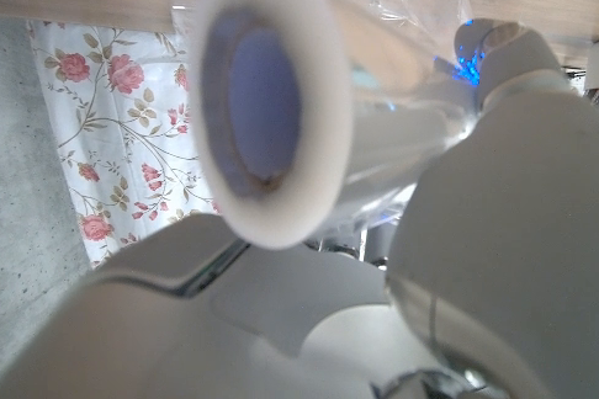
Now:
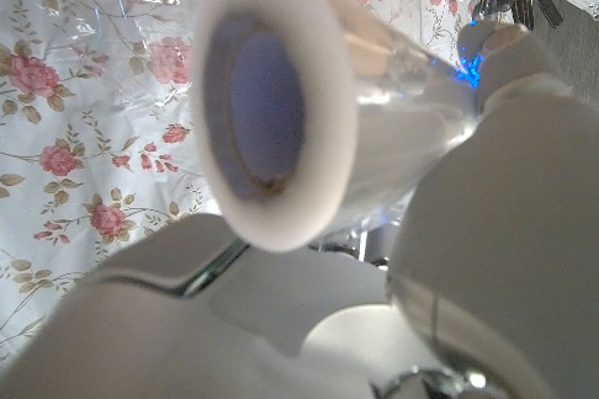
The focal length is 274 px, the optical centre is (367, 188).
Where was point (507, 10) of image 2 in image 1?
out of view
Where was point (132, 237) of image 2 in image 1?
hidden
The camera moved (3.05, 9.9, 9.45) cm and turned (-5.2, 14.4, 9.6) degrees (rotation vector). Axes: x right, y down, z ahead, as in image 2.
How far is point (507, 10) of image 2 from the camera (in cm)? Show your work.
Match in image 1: out of view, so can't triangulate
Estimated depth ~ 55.3 cm
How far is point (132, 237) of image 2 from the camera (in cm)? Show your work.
Match in image 1: hidden, so can't triangulate
Estimated depth ~ 56.0 cm
